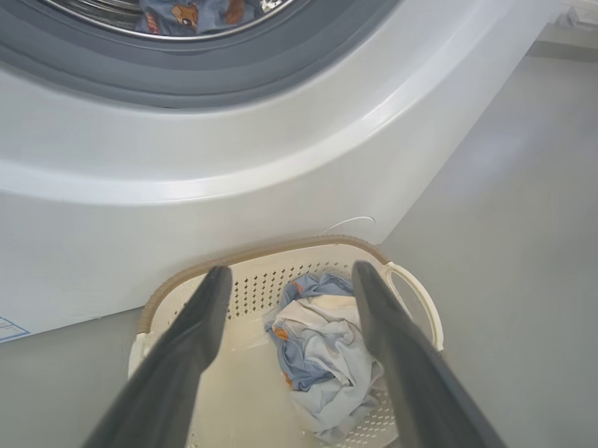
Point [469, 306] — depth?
Around 51.1 centimetres.

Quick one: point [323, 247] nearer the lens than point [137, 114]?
no

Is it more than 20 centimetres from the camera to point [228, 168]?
yes

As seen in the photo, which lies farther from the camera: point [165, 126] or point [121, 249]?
My answer is point [121, 249].

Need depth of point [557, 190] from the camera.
The depth is 76.0 centimetres.

